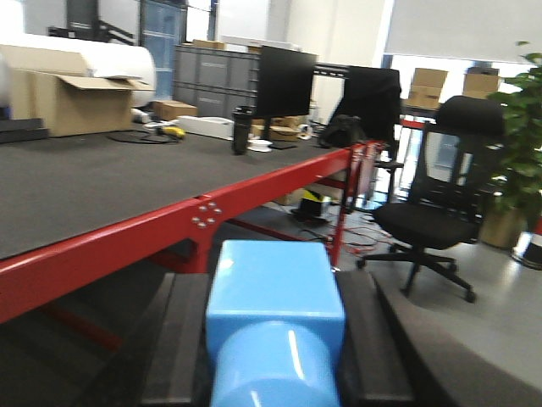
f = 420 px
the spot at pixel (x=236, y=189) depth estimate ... 128.4 cm
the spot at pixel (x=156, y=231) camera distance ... 93.4 cm
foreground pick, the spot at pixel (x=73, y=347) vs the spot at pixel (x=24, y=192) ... The spot at pixel (x=24, y=192)
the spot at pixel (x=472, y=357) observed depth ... 8.0 cm
